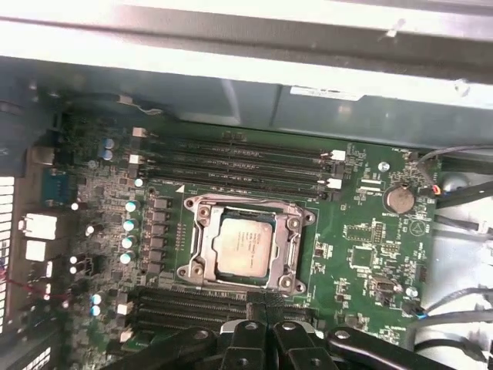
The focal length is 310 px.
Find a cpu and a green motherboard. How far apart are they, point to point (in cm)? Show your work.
Cpu: pixel (243, 245), depth ≈ 23.6 cm
Green motherboard: pixel (370, 255), depth ≈ 24.1 cm
Gap in the image plane ≈ 10.1 cm
Depth gap = 24.1 - 23.6 = 0.5 cm
Straight-line distance = √(gap in the image plane² + depth gap²) = √(10.1² + 0.5²) = 10.1 cm
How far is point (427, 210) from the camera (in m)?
0.238
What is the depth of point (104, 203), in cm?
24.8
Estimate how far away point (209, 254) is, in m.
0.239
